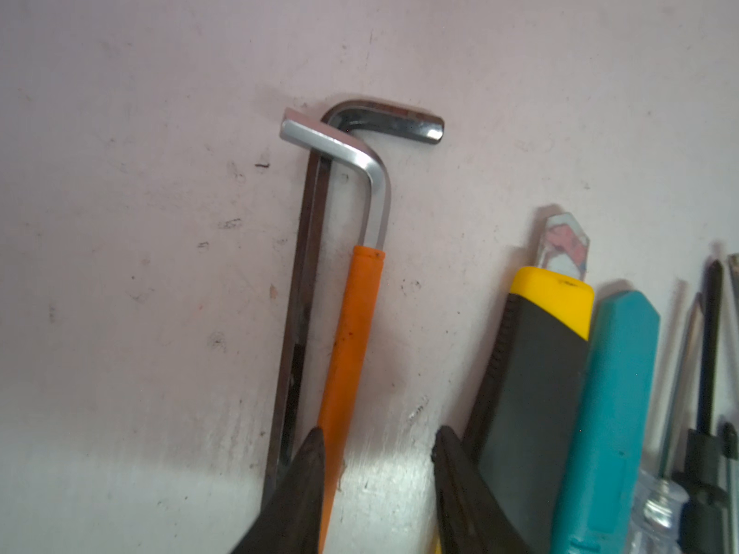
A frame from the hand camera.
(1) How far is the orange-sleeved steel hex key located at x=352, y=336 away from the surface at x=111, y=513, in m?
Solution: Roughly 0.101 m in a straight line.
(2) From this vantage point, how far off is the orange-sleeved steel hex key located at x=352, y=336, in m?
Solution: Looks like 0.106 m.
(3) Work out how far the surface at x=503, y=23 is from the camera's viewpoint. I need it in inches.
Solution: The surface at x=503, y=23 sits about 4.6 in away.
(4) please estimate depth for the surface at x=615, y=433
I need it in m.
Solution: 0.113 m, roughly.
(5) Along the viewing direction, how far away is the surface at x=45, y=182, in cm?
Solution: It's about 10.6 cm away.
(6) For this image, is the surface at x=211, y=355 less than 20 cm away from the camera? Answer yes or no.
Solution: Yes
